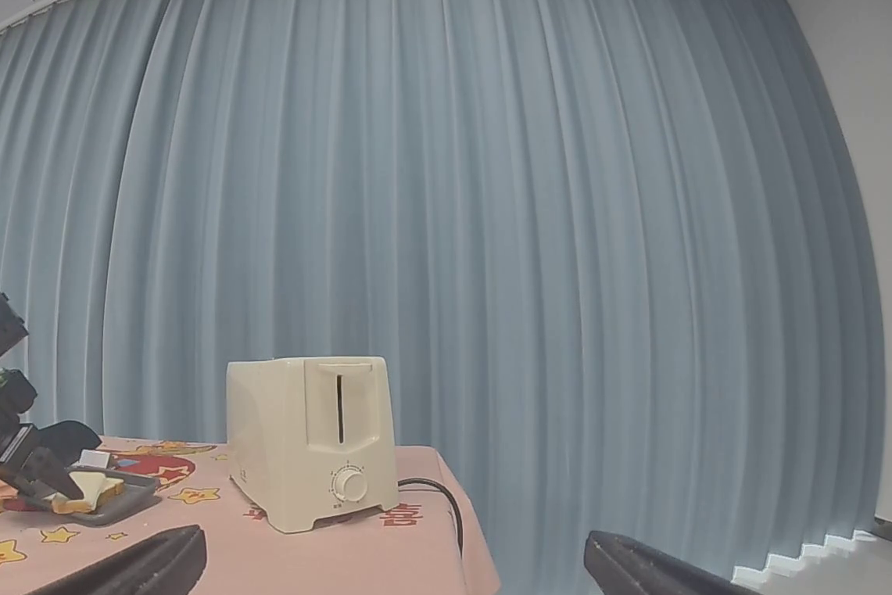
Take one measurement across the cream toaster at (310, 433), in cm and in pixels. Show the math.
Real size: about 15.2 cm
Endpoints: (305, 358), (317, 519)
Size in the image = sqrt((317 - 305)^2 + (519 - 358)^2) = 161 px
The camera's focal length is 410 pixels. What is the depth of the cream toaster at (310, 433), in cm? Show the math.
Distance from the camera = focal length * real size / size in the image = 410 * 15.2 / 161 = 38.7 cm
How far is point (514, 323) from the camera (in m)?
1.241
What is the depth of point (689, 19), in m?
1.263
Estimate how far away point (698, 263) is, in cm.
121.7
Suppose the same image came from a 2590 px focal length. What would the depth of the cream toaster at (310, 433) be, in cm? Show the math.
Distance from the camera = focal length * real size / size in the image = 2590 * 15.2 / 161 = 244.5 cm
